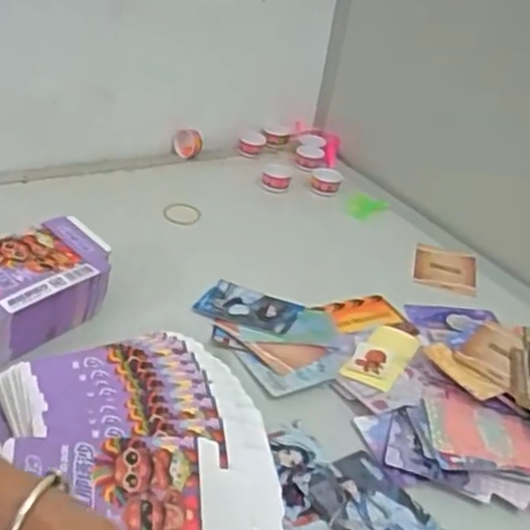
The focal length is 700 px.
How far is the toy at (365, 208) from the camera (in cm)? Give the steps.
Endpoints: (347, 206), (387, 206)
Real span: about 4.6 cm
Span in the image = 387 - 347 = 40 px
Distance = focal length * real span / span in the image = 700 * 4.6 / 40 = 80.5 cm
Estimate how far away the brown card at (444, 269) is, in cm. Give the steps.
Endpoints: (413, 263), (477, 276)
Real span: about 6.8 cm
Span in the image = sqrt((477 - 413)^2 + (276 - 263)^2) = 65 px
Distance = focal length * real span / span in the image = 700 * 6.8 / 65 = 73.2 cm
